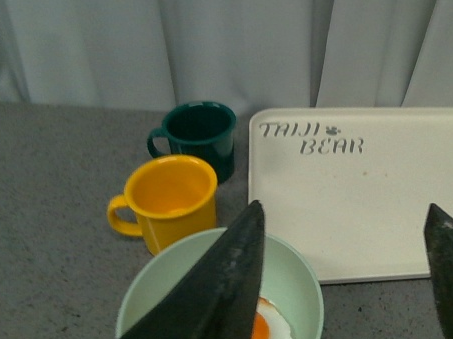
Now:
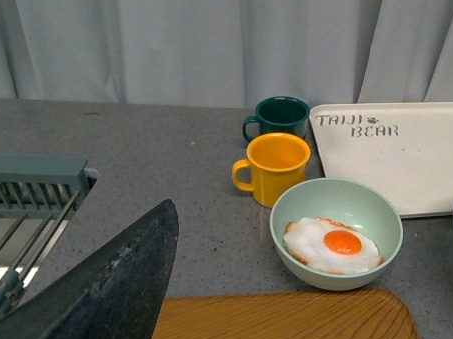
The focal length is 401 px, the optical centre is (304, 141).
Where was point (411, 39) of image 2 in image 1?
[382, 27]
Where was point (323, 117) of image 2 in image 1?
[270, 125]
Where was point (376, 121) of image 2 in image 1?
[337, 132]
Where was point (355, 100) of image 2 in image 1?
[313, 103]
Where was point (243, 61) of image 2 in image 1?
[167, 53]
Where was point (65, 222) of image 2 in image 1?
out of view
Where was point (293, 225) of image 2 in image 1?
hidden
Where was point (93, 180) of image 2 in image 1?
out of view
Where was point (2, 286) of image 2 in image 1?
out of view
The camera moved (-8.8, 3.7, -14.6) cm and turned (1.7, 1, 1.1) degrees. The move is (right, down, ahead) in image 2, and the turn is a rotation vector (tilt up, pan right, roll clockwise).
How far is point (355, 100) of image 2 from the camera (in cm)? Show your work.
In image 1: (313, 103)
Lens distortion: small
With the camera's turn undone = (313, 103) rotated by (-1.7, -1, -1.1) degrees = (305, 115)
Disparity in x = 305 - 355 = -50 px
Pixels from centre = 305 - 304 = 1 px
Depth = (focal length * move right - pixels from centre * move ahead) / disparity = (401 * (-8.8) - 1 * (-14.6)) / (-50) = (-3528.8 - (-14.6)) / (-50) = -3514.2 / (-50) = 70.3 cm
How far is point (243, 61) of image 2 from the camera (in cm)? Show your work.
In image 1: (167, 53)
Lens distortion: small
With the camera's turn undone = (167, 53) rotated by (-1.7, -1, -1.1) degrees = (158, 68)
Disparity in x = 158 - 243 = -85 px
Pixels from centre = 158 - 304 = -146 px
Depth = (focal length * move right - pixels from centre * move ahead) / disparity = (401 * (-8.8) - (-146) * (-14.6)) / (-85) = (-3528.8 - 2131.6) / (-85) = -5660.4 / (-85) = 66.6 cm
